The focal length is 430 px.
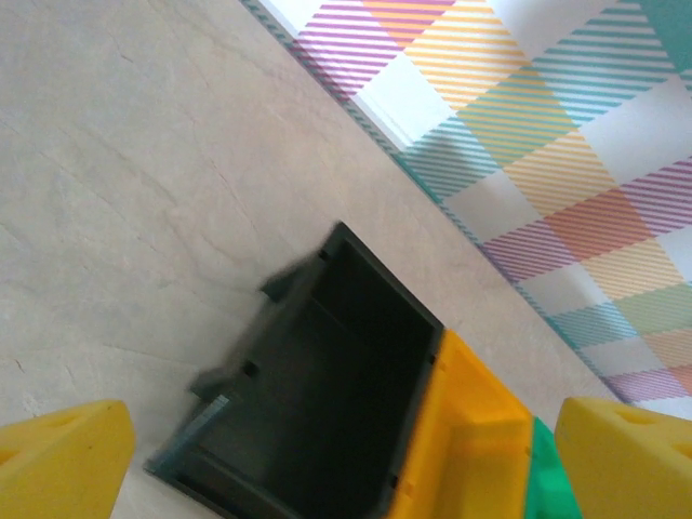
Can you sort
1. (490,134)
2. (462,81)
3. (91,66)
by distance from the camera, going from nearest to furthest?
(91,66) → (462,81) → (490,134)

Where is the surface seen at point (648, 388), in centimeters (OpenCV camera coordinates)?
(50.5, 20.9, 68.8)

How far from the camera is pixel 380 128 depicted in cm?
50.2

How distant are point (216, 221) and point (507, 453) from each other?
0.300 metres

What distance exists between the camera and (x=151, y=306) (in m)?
0.272

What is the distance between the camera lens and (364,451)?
11.23 inches

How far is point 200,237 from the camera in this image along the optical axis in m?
0.310

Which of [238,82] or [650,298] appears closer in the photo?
[238,82]

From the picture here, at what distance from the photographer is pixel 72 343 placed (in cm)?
23.8

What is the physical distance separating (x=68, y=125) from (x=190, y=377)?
183 millimetres

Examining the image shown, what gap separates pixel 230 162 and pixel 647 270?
1.689 ft

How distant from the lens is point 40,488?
0.218 ft

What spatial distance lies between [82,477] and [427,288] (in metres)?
0.410

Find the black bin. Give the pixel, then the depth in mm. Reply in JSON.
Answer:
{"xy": [249, 378], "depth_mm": 229}

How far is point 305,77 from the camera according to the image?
0.444 meters

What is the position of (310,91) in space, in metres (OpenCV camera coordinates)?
(-0.030, -0.177, 0.443)

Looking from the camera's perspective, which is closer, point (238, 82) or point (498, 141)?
point (238, 82)

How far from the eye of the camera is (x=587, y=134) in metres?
0.431
